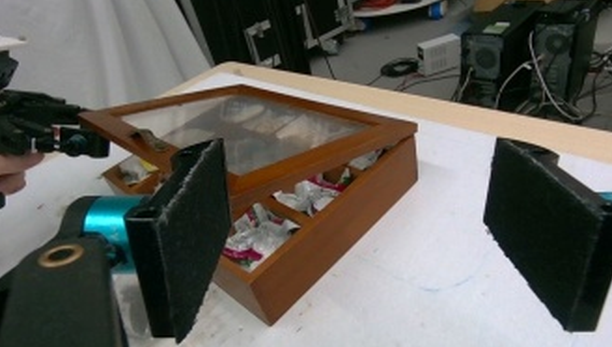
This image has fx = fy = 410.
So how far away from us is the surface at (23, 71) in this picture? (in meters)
It's about 1.567 meters away.

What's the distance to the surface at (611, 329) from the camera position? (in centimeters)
Roughly 23.1 centimeters from the viewpoint.

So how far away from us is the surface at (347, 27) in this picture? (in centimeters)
The surface at (347, 27) sits about 269.1 centimeters away.

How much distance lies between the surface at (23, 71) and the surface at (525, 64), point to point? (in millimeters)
About 1876 millimeters apart.

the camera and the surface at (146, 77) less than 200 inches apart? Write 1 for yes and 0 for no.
1

